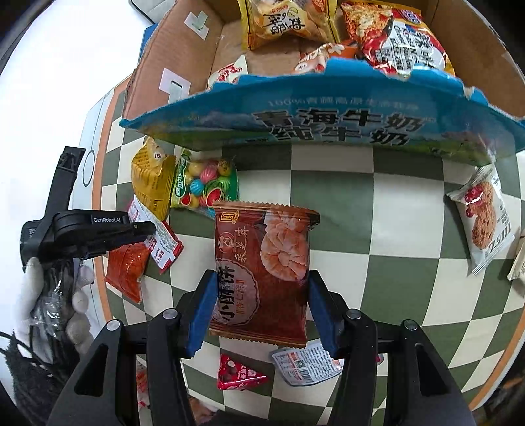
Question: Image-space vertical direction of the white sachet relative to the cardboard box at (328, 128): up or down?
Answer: Down.

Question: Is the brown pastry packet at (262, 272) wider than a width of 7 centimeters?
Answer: Nope.

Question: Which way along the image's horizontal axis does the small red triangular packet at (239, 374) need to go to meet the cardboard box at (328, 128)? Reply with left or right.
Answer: Right.

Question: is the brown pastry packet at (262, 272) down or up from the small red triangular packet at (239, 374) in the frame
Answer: Up.

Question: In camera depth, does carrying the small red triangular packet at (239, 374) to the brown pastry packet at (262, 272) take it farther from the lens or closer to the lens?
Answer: Closer.

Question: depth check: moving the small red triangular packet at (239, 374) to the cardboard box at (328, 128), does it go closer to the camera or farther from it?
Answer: Closer.

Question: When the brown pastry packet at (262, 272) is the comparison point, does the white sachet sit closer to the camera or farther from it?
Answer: Farther.

